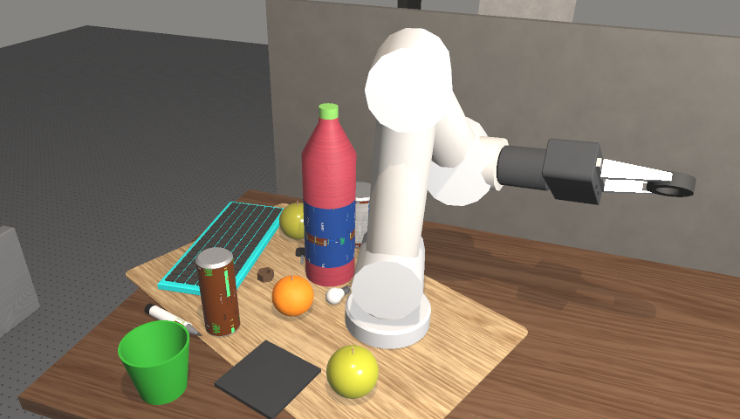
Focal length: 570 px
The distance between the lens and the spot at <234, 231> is 110cm.
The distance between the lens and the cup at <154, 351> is 79cm.
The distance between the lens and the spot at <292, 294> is 88cm.
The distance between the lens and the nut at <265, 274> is 99cm.
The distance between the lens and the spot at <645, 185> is 78cm.
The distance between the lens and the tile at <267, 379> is 79cm.
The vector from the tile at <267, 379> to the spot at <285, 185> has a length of 74cm.
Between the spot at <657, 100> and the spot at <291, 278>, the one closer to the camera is the spot at <291, 278>.
